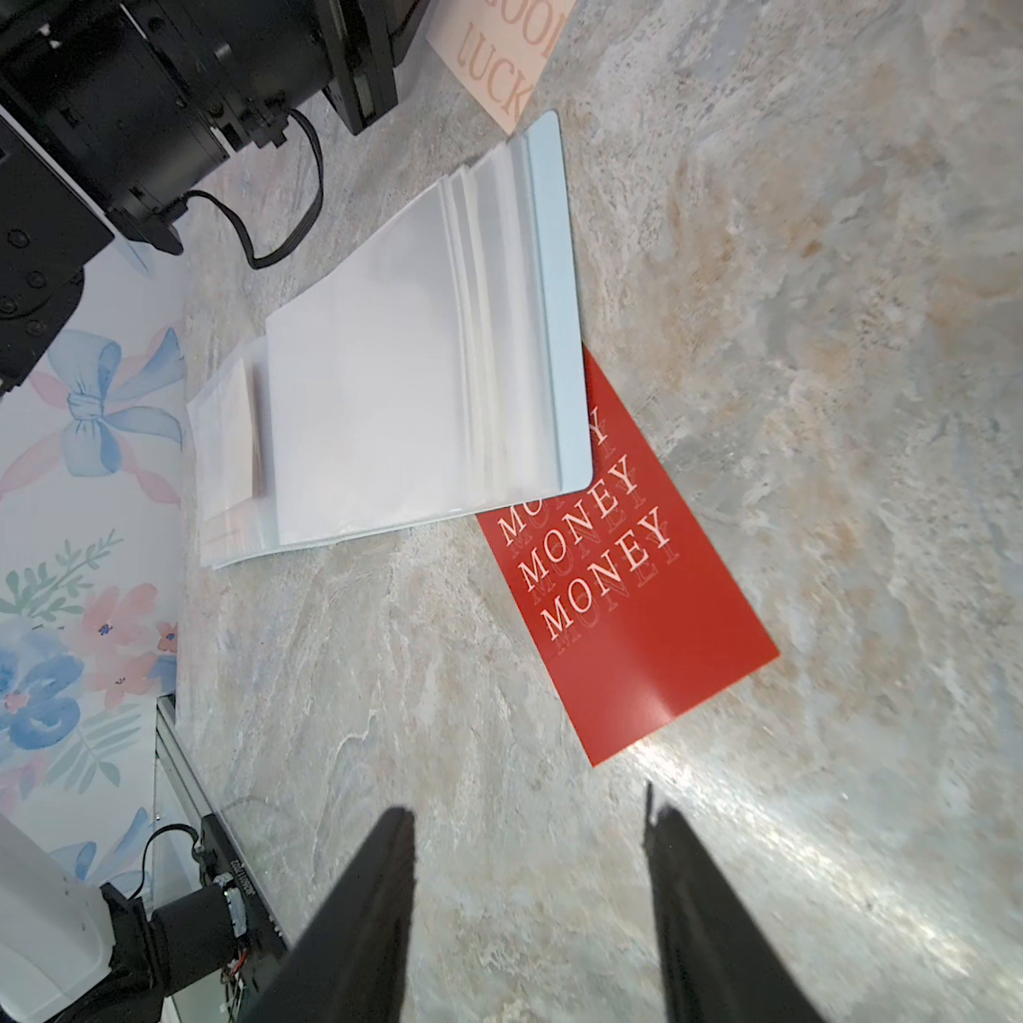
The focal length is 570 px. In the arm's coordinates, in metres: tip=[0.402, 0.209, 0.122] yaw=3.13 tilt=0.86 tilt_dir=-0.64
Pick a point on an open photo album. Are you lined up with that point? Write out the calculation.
Open photo album: at (425, 354)
Going straight down, the gripper lands at: (793, 690)
Offset right in the picture ≈ -0.182 m
Offset up in the picture ≈ 0.125 m
Picture right, in the arm's axes = (cos(yaw), sin(yaw)) = (cos(3.13), sin(3.13)) = (-1.000, 0.012)
Picture up, in the arm's axes = (-sin(yaw), cos(yaw)) = (-0.012, -1.000)
Move = offset right · picture right + offset up · picture up = -0.182 · (-1.000, 0.012) + 0.125 · (-0.012, -1.000) = (0.180, -0.127) m
Goal = tip + move = (0.402, 0.209) + (0.180, -0.127) = (0.582, 0.082) m
Distance to move = √(0.180² + (-0.127)²) = 0.220 m
Lined up (within 0.02 m)? 0.220 ≥ 0.02, so no
